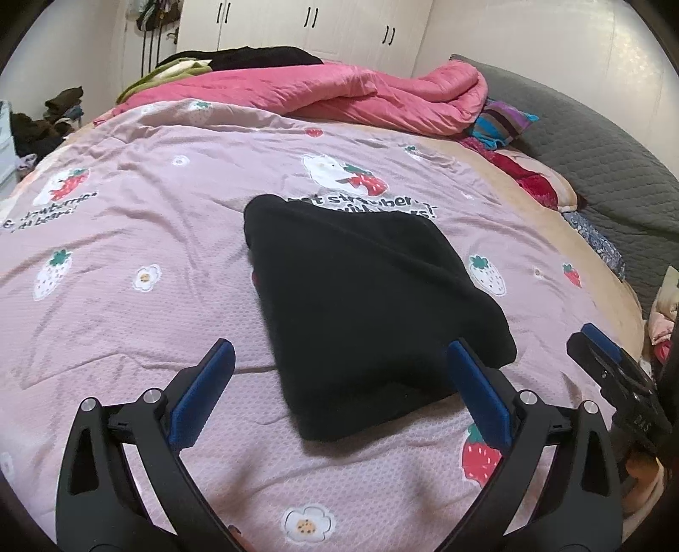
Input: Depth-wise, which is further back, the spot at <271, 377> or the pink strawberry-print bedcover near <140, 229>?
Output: The pink strawberry-print bedcover near <140, 229> is further away.
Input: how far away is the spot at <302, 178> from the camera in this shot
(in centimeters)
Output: Depth: 41.1 centimeters.
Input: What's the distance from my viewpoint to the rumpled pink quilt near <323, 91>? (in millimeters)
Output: Approximately 693 millimeters.
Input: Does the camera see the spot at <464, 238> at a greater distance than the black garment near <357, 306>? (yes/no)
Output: yes
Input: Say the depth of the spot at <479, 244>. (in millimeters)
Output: I'd say 383 millimeters.
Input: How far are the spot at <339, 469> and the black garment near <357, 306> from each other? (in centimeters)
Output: The distance is about 11.6 centimeters.
